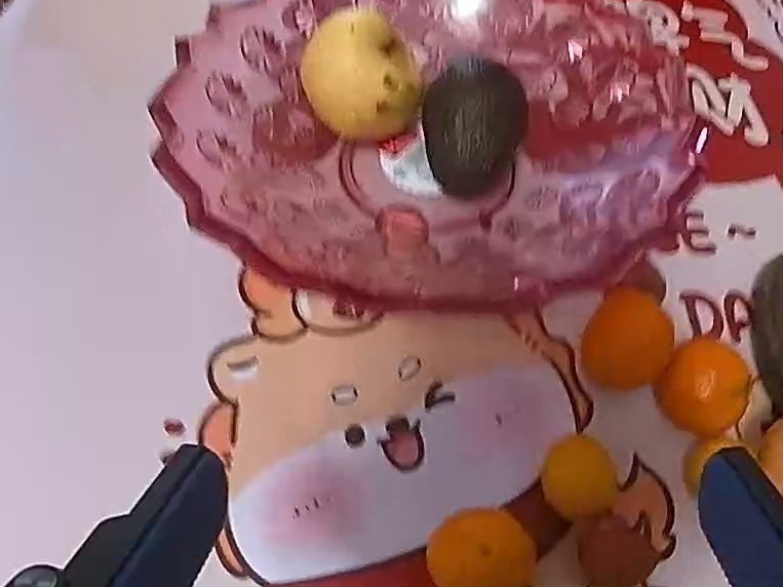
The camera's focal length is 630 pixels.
Operator: Hey, quick one: is the smaller yellow-orange citrus or the yellow pear the smaller object in real life?
Robot: the smaller yellow-orange citrus
Operator: Where is the yellow pear relative to the small brown fruit near (616, 549) in the image, left or right?
Robot: left
Operator: is the dark avocado left or right of the small brown fruit near (616, 549) in this picture?
Robot: left
Operator: Judging by the photo, is the small brown fruit near (616, 549) more to the left or more to the right than the tangerine?
Robot: right
Operator: Does the dark avocado span less than 3.7 inches in width? True or false?
Robot: true
Operator: If the smaller yellow-orange citrus near (578, 475) had to go to where the small brown fruit near (616, 549) is, what would the move be in the camera's left/right, up/down and forward/back directions? Report lengths in inches. A rough figure will do.
Robot: right 1 inch / down 1 inch / back 1 inch
